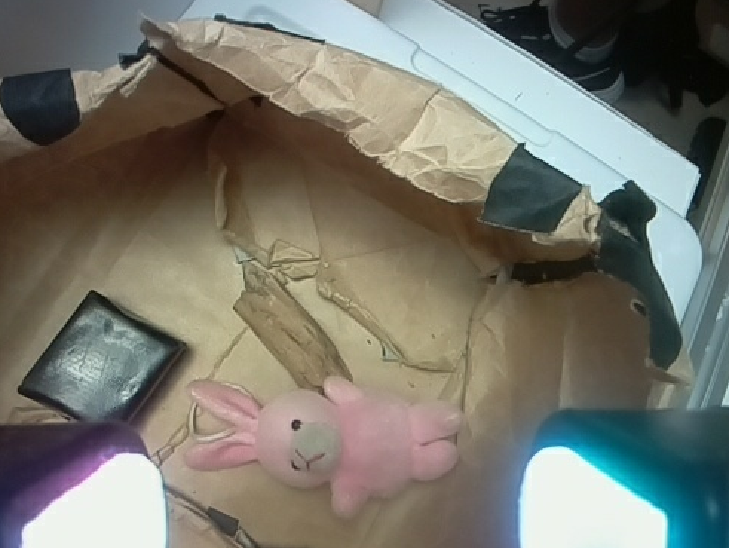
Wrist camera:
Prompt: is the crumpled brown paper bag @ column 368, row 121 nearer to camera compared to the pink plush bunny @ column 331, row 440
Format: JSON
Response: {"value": true}

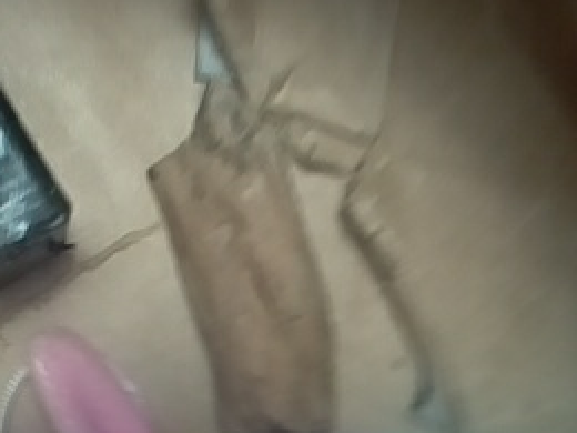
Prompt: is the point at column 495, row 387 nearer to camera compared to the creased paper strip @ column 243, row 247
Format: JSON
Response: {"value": false}

